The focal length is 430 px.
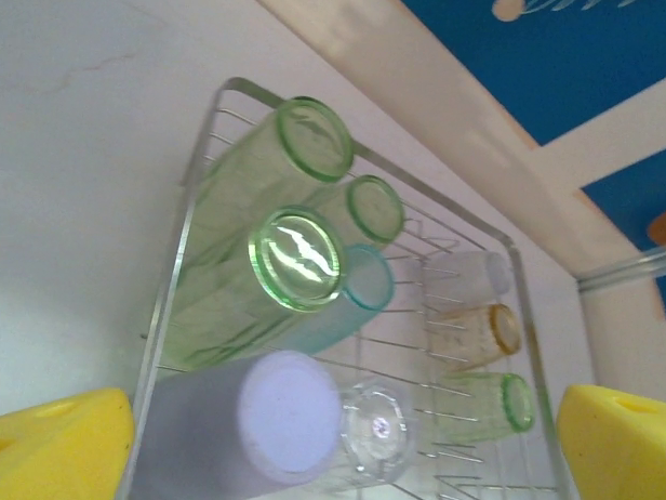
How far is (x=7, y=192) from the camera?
0.29 meters

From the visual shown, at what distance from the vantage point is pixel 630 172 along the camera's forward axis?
70.7cm

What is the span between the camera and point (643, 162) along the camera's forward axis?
0.69 metres

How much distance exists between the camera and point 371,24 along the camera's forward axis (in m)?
0.58

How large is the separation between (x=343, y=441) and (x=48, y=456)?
0.678ft

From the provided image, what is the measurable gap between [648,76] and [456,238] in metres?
0.34

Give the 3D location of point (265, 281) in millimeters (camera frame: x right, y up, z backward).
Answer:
(-32, -15, -204)

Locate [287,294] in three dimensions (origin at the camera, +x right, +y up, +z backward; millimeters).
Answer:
(-23, -22, -210)

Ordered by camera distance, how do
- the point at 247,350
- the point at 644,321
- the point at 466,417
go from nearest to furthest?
1. the point at 247,350
2. the point at 466,417
3. the point at 644,321

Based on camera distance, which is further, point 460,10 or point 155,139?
point 460,10

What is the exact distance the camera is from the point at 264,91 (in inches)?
13.00

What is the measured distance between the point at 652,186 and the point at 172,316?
813 mm

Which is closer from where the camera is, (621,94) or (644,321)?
(621,94)

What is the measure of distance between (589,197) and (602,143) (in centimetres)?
12.5

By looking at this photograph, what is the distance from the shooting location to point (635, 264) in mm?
869

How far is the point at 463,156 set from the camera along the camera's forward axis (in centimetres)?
73.3

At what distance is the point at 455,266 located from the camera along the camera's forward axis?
50.3 centimetres

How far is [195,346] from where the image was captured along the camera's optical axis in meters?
0.26

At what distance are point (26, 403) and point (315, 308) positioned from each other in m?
0.19

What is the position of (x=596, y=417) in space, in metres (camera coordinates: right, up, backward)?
(0.050, -0.032, -0.080)

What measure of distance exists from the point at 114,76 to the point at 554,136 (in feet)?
2.05

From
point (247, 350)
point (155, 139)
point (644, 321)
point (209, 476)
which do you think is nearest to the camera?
point (209, 476)

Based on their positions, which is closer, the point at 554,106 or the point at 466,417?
the point at 466,417
